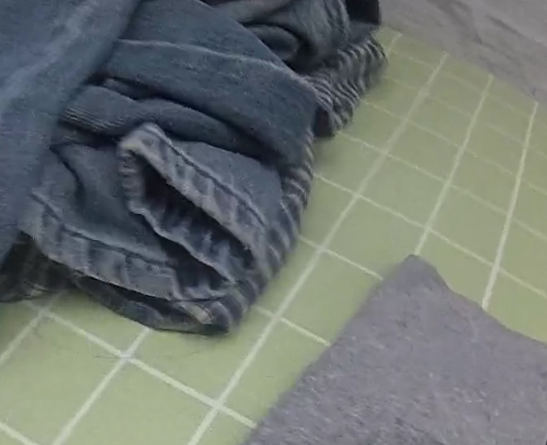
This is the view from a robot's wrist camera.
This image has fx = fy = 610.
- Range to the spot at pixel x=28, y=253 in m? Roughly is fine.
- ~0.22 m
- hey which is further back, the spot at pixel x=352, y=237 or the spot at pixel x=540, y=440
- the spot at pixel x=352, y=237
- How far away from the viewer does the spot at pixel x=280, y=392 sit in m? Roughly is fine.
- ~0.21 m
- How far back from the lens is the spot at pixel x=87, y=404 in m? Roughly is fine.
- ~0.19 m
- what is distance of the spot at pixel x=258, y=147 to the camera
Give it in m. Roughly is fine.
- ~0.24 m
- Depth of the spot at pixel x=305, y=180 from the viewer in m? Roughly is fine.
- ~0.26 m
